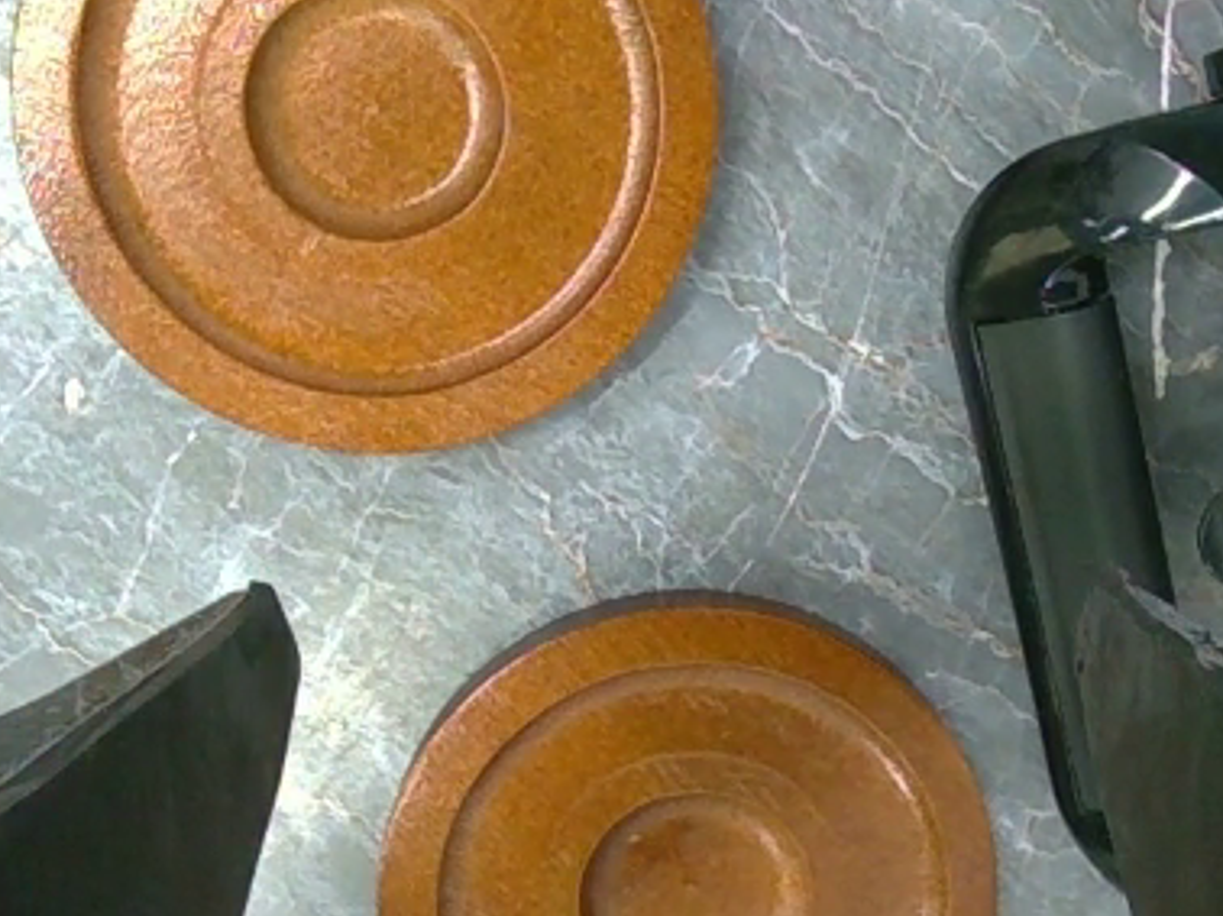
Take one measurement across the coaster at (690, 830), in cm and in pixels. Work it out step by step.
Physical span: about 10.8 cm
Opposite edges: (380, 890), (991, 890)
Span in pixels = 991 - 380 = 611 px
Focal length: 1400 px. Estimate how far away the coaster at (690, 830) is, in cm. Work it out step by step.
Distance from the camera = focal length * physical span / span in pixels = 1400 * 10.8 / 611 = 24.7 cm
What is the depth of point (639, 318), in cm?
22.8
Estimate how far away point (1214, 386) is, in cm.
24.7
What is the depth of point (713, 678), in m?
0.24
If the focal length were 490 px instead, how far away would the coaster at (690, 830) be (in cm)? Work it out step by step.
Distance from the camera = focal length * physical span / span in pixels = 490 * 10.8 / 611 = 8.7 cm
